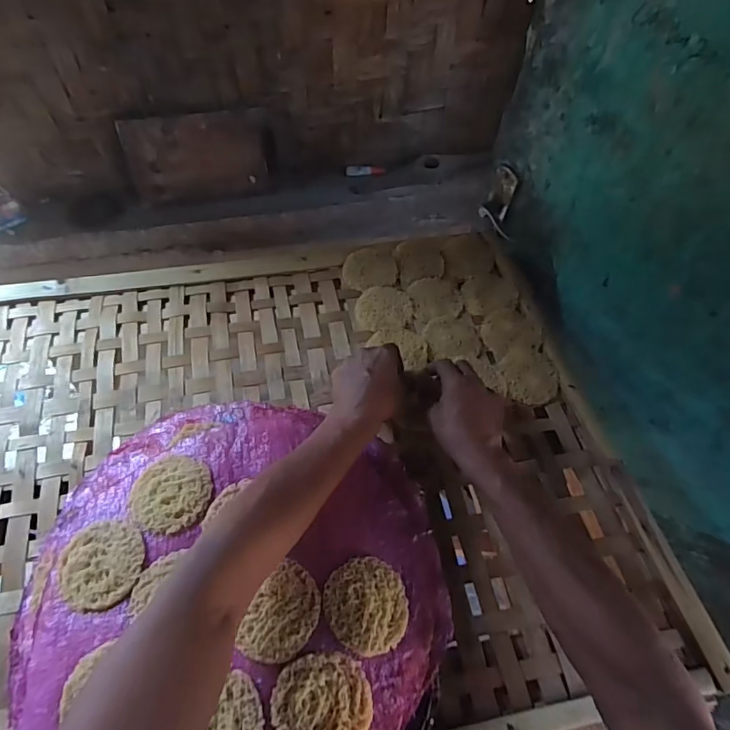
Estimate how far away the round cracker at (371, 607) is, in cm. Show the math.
Opposite edges: (365, 556), (365, 658)
Real size ≈ 9.2 cm
Apparent size = 658 − 556 = 102 px
Focal length ≈ 500 px
Depth = focal length × real size ÷ apparent size = 500 × 9.2 ÷ 102 = 45.1 cm
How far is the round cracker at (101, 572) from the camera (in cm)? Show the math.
Opposite edges: (101, 521), (101, 611)
Real size ≈ 8.2 cm
Apparent size = 611 − 521 = 90 px
Depth = focal length × real size ÷ apparent size = 500 × 8.2 ÷ 90 = 45.6 cm
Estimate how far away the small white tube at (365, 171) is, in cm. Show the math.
Opposite edges: (345, 171), (385, 170)
Real size ≈ 8.4 cm
Apparent size = √((385 − 345)² + (171 − 170)²) = 40 px
Depth = focal length × real size ÷ apparent size = 500 × 8.4 ÷ 40 = 105.0 cm
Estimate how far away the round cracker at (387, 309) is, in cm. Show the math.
Opposite edges: (354, 309), (413, 309)
Real size ≈ 8.2 cm
Apparent size = 413 − 354 = 59 px
Depth = focal length × real size ÷ apparent size = 500 × 8.2 ÷ 59 = 69.5 cm
